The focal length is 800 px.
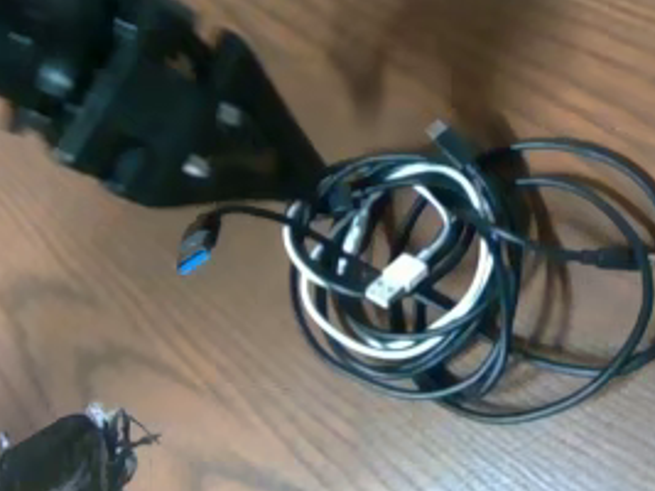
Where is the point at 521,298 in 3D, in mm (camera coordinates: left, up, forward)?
(-88, -24, 352)

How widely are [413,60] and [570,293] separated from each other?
0.155 meters

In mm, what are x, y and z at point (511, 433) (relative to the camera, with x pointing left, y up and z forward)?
(-80, -81, 341)

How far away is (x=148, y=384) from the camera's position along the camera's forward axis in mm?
473

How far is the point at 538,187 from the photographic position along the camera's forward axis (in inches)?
14.11

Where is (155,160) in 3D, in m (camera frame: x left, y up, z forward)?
(0.054, 0.028, 0.267)

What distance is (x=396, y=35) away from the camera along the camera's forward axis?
426 mm

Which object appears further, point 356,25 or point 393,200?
point 356,25

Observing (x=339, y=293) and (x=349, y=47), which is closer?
(x=339, y=293)

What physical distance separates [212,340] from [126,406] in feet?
0.228

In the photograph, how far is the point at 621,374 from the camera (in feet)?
1.041

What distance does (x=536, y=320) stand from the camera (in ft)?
1.131

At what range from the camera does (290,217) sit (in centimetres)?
37.7

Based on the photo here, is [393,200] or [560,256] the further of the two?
[393,200]

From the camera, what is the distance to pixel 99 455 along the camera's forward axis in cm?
10.0

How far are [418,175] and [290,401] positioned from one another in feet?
0.436

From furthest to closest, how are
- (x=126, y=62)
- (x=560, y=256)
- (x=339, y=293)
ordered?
(x=339, y=293) > (x=560, y=256) > (x=126, y=62)

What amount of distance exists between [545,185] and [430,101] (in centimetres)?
8.1

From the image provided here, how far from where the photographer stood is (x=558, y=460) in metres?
0.327

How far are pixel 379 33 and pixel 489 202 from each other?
0.140m

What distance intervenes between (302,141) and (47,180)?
32.1 cm

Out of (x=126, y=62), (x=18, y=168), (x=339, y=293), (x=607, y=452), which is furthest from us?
(x=18, y=168)

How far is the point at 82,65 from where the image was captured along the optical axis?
264mm
